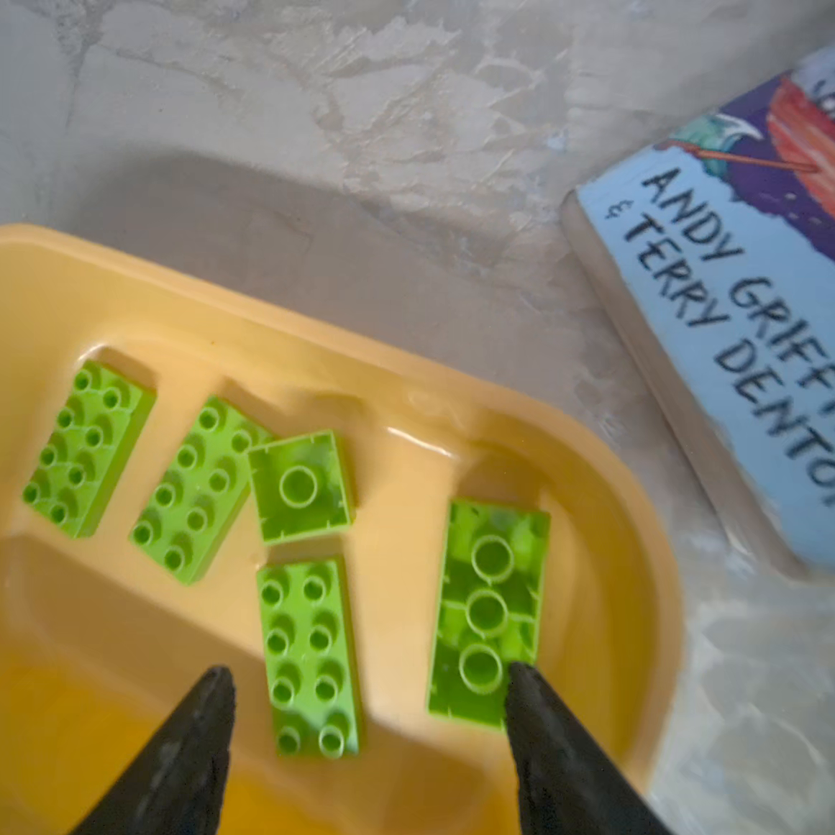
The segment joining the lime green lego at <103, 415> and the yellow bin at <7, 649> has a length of 4 inches.
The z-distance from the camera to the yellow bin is 8 inches.
